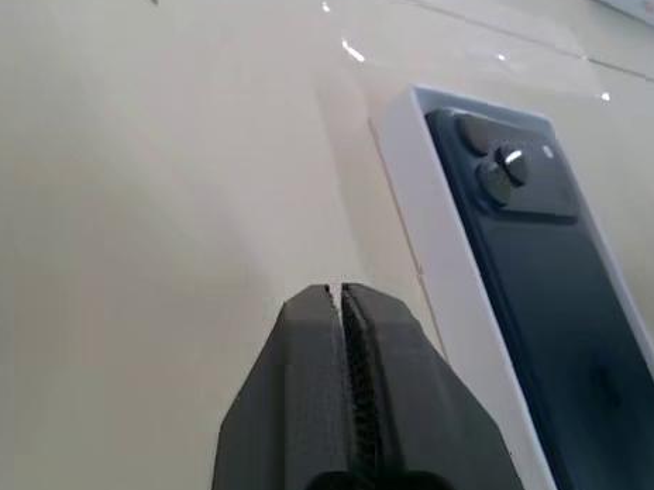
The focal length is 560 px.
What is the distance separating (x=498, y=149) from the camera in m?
0.20

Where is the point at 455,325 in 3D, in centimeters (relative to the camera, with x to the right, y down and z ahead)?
(3.9, 2.5, 17.5)

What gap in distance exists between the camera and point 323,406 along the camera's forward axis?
65 millimetres

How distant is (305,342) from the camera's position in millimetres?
75

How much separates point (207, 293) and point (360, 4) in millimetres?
159

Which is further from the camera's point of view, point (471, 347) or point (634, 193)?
point (634, 193)

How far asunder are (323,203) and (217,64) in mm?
54

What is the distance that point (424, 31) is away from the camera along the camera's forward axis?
0.856ft

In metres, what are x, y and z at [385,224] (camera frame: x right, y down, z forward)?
(0.019, -0.007, 0.187)

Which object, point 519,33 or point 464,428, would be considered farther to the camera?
point 519,33

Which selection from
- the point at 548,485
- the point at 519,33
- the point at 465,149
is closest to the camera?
the point at 548,485

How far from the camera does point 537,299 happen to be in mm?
182

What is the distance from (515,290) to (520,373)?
26mm

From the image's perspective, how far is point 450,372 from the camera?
0.07 meters

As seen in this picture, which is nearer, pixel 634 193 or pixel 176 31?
pixel 176 31

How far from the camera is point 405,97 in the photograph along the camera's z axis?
0.19 meters

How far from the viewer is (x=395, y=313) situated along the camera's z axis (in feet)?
0.27

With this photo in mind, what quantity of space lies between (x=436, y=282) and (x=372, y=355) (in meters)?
0.11

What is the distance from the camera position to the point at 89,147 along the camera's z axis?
13.0 cm

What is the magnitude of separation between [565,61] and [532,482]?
280 mm

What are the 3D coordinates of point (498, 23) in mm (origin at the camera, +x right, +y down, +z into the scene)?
(94, -122, 314)

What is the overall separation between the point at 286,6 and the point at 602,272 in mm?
155

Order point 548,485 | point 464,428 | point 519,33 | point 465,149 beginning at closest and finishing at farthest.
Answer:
point 464,428 < point 548,485 < point 465,149 < point 519,33
